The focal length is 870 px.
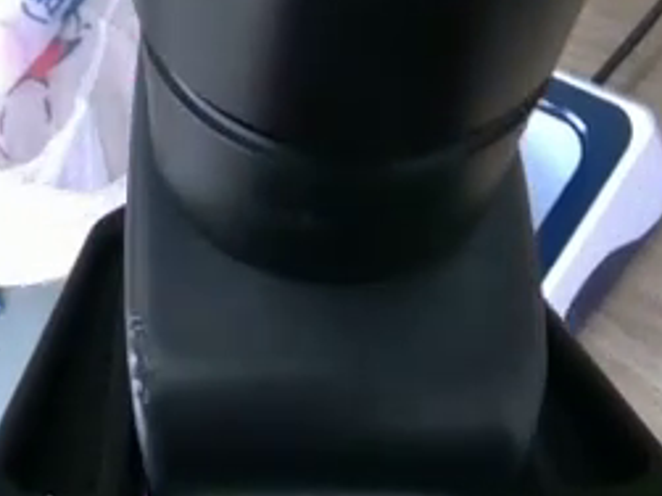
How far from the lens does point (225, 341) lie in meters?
0.074

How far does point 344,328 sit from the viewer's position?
77 mm

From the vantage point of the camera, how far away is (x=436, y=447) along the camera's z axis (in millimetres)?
78

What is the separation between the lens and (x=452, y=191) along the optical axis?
6.9cm

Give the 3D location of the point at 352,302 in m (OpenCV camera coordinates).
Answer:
(0.002, 0.005, 0.078)

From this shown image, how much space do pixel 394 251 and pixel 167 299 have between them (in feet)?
0.066

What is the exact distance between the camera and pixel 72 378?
0.090 m

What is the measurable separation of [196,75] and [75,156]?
0.441m

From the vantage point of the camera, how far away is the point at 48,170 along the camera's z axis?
1.578ft

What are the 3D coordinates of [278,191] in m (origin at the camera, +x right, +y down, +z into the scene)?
(-0.004, -0.004, 0.066)

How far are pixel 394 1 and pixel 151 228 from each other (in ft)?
0.118

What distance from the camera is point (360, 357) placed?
0.076 metres

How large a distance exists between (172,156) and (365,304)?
0.070ft

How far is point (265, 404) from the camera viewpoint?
0.074 metres

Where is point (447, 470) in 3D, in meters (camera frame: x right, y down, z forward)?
(0.010, 0.020, 0.079)

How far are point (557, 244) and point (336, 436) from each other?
8.89 inches

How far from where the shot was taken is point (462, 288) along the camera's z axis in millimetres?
80

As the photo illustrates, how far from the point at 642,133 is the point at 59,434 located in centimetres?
24.2
